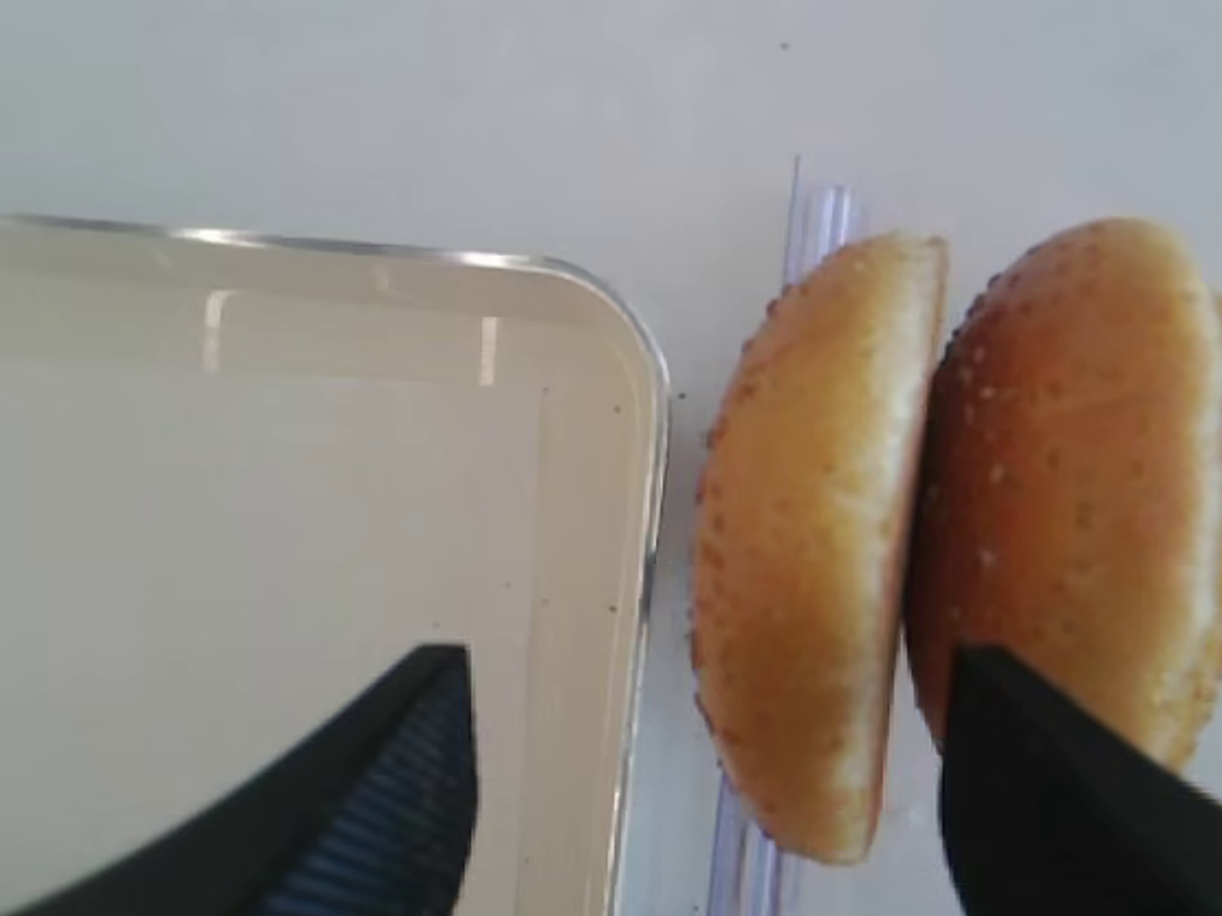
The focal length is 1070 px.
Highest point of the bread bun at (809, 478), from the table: 10.2cm
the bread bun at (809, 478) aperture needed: 2.7cm
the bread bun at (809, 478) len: 8.0cm
